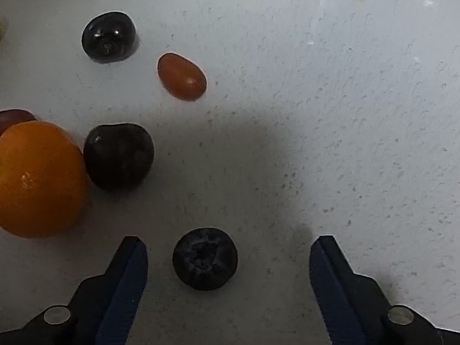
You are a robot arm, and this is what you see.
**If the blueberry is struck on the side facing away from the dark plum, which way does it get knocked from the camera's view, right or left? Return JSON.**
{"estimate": "left"}

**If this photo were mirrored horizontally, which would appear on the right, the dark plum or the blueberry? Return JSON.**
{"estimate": "the dark plum"}

